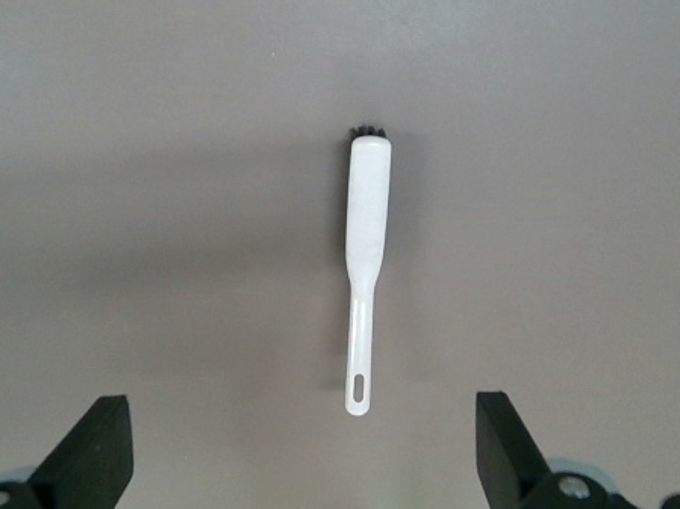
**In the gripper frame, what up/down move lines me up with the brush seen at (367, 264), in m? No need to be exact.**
down: 0.06 m

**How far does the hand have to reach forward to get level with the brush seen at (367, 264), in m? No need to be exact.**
around 0.42 m

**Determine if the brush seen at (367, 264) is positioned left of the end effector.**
no

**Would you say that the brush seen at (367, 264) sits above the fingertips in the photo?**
yes

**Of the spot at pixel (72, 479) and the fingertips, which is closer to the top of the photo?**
the fingertips

